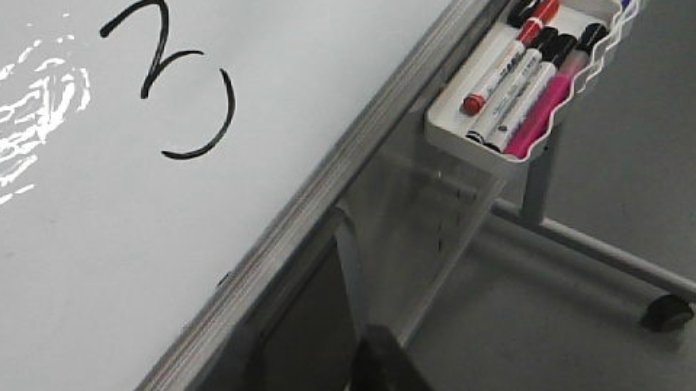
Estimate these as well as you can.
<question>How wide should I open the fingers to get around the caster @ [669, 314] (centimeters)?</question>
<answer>My estimate is 7.1 centimeters.</answer>
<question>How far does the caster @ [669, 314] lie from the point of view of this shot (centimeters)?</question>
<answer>The depth is 112.2 centimeters.</answer>
